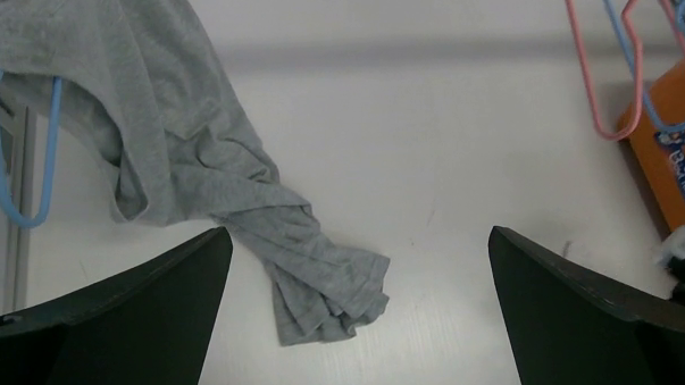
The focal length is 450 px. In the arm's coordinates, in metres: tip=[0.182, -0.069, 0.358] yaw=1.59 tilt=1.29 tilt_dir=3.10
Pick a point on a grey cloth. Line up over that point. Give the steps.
Grey cloth: pixel (107, 23)
Where the gripper would land: (296, 326)
Gap right in the picture ≈ -0.149 m
Gap up in the picture ≈ 0.170 m
Picture right, in the arm's axes = (cos(yaw), sin(yaw)) = (cos(1.59), sin(1.59)) = (-0.019, 1.000)
Picture up, in the arm's axes = (-sin(yaw), cos(yaw)) = (-1.000, -0.019)
Move = gap right × picture right + gap up × picture up = -0.149 × (-0.019, 1.000) + 0.170 × (-1.000, -0.019) = (-0.167, -0.152) m
New position = tip + move = (0.182, -0.069) + (-0.167, -0.152) = (0.015, -0.221) m
Length of the move = √((-0.167)² + (-0.152)²) = 0.226 m
Lined up before moving (within 0.02 m)? 0.226 ≥ 0.02, so no
